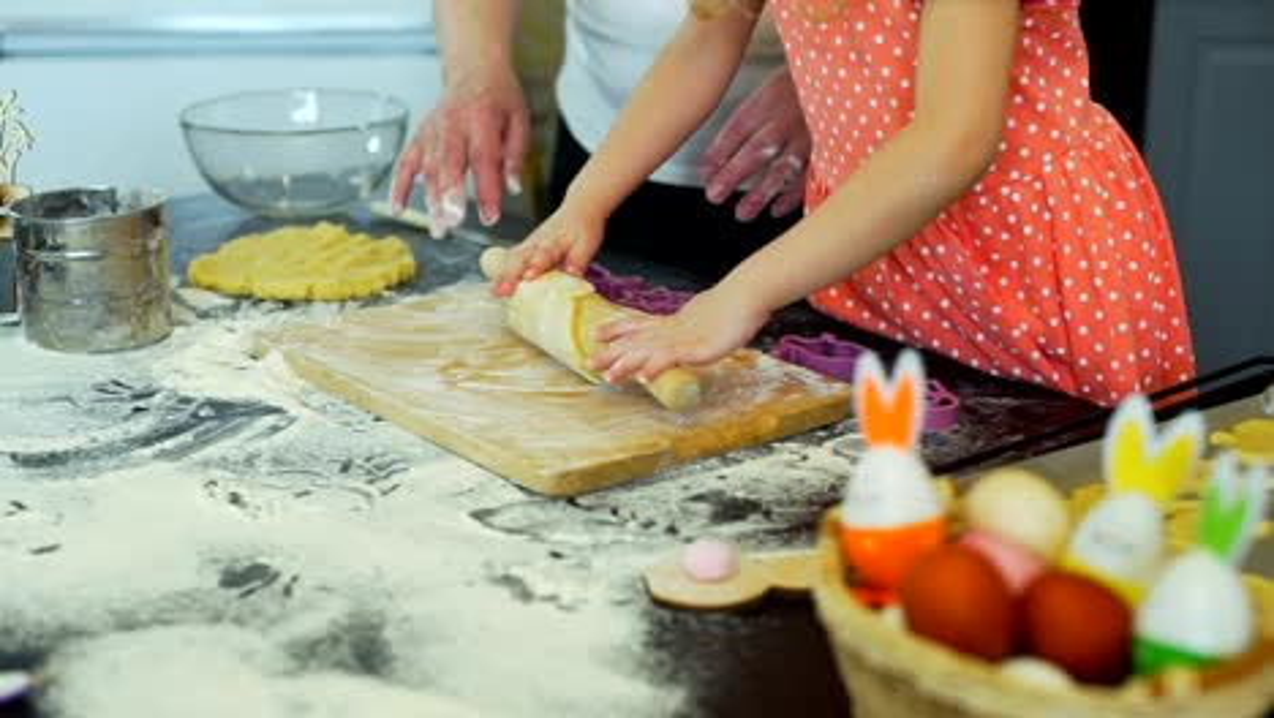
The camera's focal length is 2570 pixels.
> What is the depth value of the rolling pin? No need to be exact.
About 6 ft
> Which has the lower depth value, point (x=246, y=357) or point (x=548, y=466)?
Point (x=548, y=466)
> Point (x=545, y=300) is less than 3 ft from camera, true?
No
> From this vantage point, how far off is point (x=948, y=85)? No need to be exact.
About 5 ft
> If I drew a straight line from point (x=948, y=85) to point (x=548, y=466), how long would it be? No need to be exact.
About 1 ft
